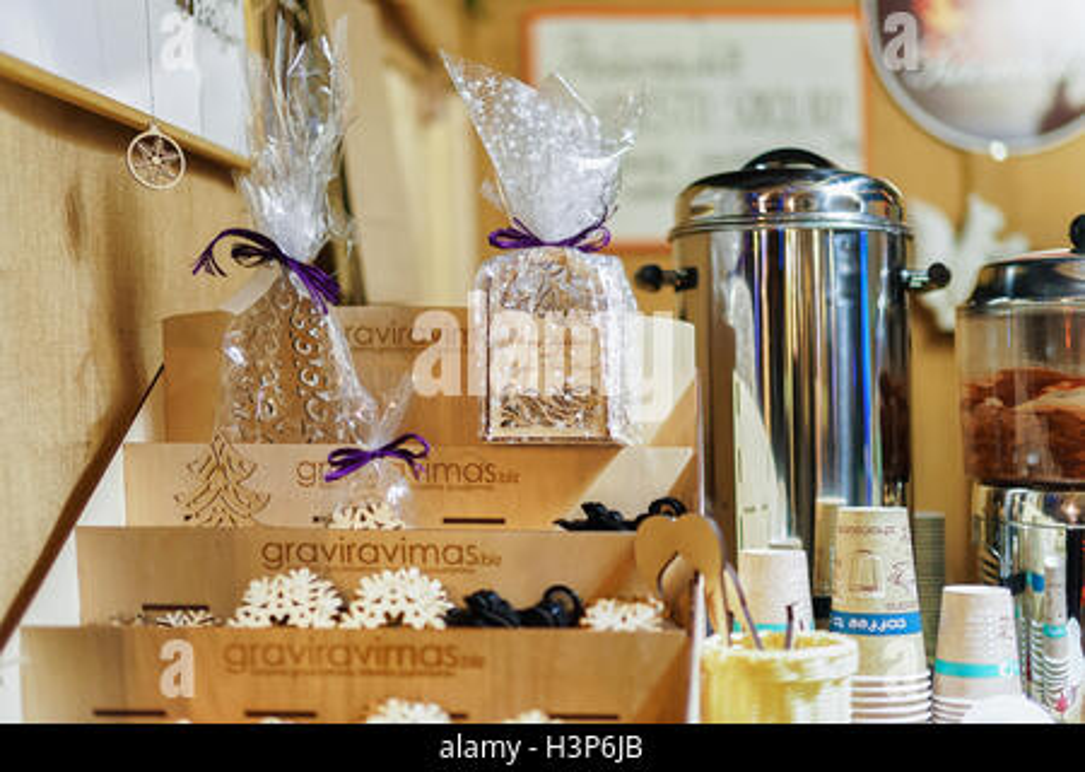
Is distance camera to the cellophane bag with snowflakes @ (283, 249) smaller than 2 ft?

No.

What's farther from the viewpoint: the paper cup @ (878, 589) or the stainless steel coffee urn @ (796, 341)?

The stainless steel coffee urn.

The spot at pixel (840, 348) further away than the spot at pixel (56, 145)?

Yes.

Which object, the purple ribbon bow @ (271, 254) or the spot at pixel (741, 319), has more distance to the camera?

The spot at pixel (741, 319).

